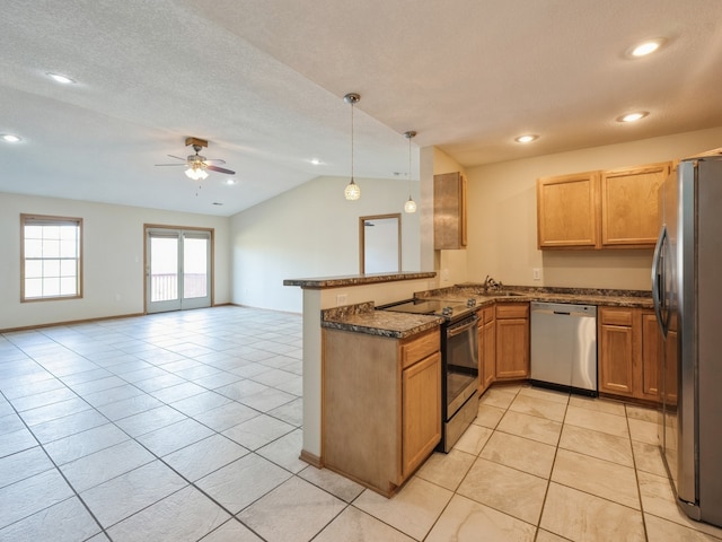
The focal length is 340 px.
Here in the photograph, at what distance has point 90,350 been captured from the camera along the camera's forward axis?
488 cm

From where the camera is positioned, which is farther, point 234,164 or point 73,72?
point 234,164

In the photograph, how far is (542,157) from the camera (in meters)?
3.92

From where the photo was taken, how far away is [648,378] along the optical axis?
9.44 ft

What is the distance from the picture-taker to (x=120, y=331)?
20.3 feet

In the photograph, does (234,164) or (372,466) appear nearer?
(372,466)

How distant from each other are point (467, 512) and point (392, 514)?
15.3 inches

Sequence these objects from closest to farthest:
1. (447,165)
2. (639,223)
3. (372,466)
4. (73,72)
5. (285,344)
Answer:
(372,466) → (73,72) → (639,223) → (447,165) → (285,344)

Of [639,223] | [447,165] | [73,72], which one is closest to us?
[73,72]

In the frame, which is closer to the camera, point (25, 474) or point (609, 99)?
point (25, 474)

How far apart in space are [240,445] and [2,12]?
3.11 m

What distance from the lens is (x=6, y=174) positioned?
5328mm

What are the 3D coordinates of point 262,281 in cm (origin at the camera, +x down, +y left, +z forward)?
(28, 255, 865)

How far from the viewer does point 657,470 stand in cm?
205

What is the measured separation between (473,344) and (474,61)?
2.03 meters

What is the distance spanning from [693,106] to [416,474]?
3.50 meters

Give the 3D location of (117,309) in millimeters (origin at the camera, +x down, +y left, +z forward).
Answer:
(867, 5418, 7473)

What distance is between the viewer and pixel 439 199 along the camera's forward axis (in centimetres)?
361

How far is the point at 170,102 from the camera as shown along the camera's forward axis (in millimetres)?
3158

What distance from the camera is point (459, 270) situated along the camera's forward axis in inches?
168

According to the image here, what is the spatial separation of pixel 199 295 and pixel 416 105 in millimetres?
8210

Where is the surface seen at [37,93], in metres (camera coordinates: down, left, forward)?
(-1.67, 3.03, 3.15)

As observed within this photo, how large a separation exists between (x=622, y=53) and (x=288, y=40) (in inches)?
76.7
